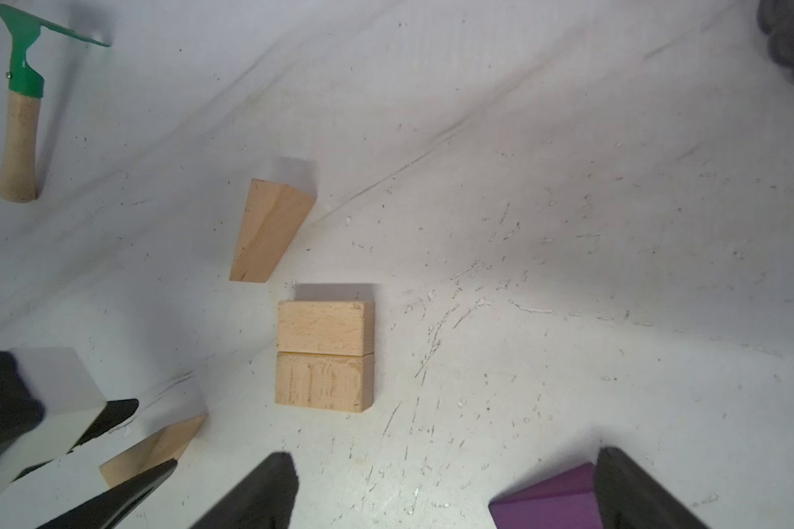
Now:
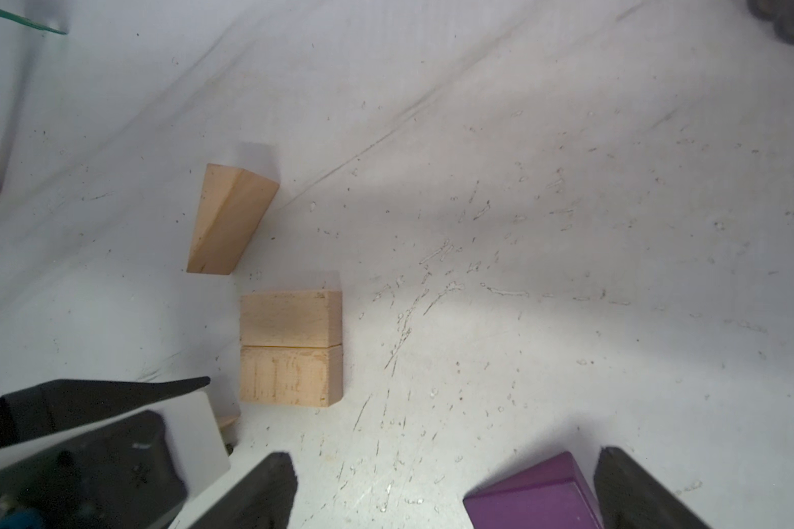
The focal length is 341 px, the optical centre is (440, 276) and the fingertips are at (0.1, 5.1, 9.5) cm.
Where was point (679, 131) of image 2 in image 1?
[702, 165]
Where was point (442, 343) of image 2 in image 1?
[471, 356]
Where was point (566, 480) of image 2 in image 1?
[588, 490]
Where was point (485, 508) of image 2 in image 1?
[509, 513]
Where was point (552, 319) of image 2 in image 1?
[577, 336]
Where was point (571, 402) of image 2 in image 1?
[595, 415]
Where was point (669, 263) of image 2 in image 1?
[690, 288]
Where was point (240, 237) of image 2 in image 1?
[278, 248]
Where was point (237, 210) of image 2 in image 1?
[278, 223]
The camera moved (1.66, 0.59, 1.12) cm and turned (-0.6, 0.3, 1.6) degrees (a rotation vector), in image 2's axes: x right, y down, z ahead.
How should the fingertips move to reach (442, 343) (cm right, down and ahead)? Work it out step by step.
In image 1: (471, 356)
Lens distortion: small
With the camera's turn undone = (471, 356) rotated by (0.6, -0.3, -1.6) degrees = (471, 351)
Parallax in x = 471 − 442 = 29 px
Pixels from centre = 471 − 440 = 31 px
Depth = (focal length × move right − pixels from centre × move ahead) / parallax = (341 × 1.66 − 31 × 1.12) / 29 = (566.06 − 34.72) / 29 = 531.34 / 29 = 18.3 cm
Right of the camera ≈ 0.1 cm
Down from the camera ≈ 3.4 cm
From the fingertips = (right, down, depth) − fingertips = (0.1, 3.4, 18.3) − (0.1, 5.1, 9.5) = (0.0, -1.7, 8.8) cm
If I closed now, would that point be between the fingertips? no
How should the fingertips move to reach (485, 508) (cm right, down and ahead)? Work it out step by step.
In image 1: (509, 513)
Lens distortion: small
With the camera's turn undone = (509, 513) rotated by (0.6, -0.3, -1.6) degrees = (513, 506)
Parallax in x = 513 − 485 = 28 px
Pixels from centre = 513 − 440 = 73 px
Depth = (focal length × move right − pixels from centre × move ahead) / parallax = (341 × 1.66 − 73 × 1.12) / 28 = (566.06 − 81.76) / 28 = 484.3 / 28 = 17.3 cm
Right of the camera ≈ 2.3 cm
Down from the camera ≈ 11.0 cm
From the fingertips = (right, down, depth) − fingertips = (2.3, 11.0, 17.3) − (0.1, 5.1, 9.5) = (2.2, 5.9, 7.8) cm
If I closed now, would that point be between the fingertips? no
